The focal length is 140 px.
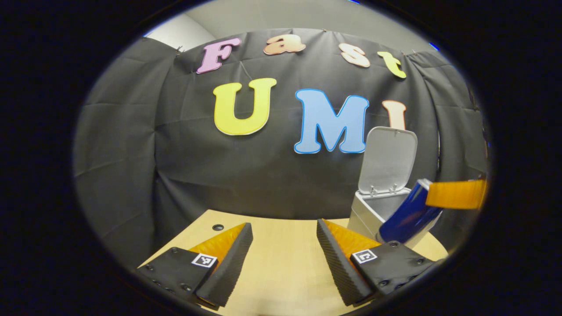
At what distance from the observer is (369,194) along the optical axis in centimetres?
34.5

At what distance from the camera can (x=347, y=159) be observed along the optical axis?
2.024 ft

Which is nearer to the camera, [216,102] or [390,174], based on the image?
[390,174]

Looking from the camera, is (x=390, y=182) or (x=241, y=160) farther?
(x=241, y=160)

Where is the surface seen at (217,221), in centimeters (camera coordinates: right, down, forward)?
(-32.6, 34.4, 61.2)

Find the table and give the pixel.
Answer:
[281, 259]

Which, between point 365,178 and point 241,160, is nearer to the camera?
point 365,178

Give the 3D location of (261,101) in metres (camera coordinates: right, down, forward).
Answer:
(-0.091, -0.335, 0.611)

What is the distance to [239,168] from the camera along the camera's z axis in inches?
25.88

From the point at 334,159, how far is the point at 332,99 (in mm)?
333

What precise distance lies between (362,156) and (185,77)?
1214mm

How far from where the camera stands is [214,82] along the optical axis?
0.61 meters

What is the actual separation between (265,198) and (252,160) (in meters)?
0.22

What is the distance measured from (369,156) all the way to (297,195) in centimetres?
41.8

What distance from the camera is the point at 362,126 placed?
1.920ft

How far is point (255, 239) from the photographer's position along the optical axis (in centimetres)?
50.6

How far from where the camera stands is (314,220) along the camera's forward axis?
0.67 m

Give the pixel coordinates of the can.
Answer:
[410, 214]

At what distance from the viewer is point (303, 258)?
0.39 m
